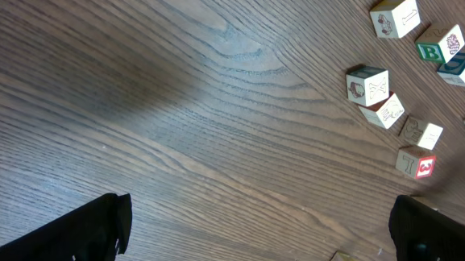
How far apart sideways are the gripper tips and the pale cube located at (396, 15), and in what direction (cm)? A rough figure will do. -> right: 14 centimeters
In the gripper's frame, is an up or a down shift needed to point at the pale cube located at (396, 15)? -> up
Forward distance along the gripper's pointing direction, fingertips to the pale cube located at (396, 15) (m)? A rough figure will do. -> 0.20 meters
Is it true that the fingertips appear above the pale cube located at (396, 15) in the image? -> no
